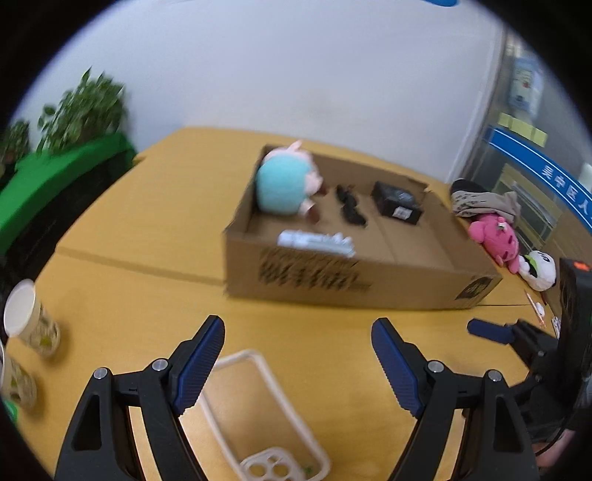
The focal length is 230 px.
Where in the image can you see the yellow table?
Answer:
column 129, row 296
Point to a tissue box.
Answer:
I can't spot any tissue box.
Quick one: depth of the cardboard box at column 355, row 281?
Answer:
Roughly 248 mm.
Locate the teal plush and estimate the distance from the camera (mm).
Answer:
column 282, row 187, 333 mm
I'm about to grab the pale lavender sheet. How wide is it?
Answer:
I can't spot any pale lavender sheet.
Find the black box. Give the pixel, then the depth in mm.
Answer:
column 398, row 204, 447 mm
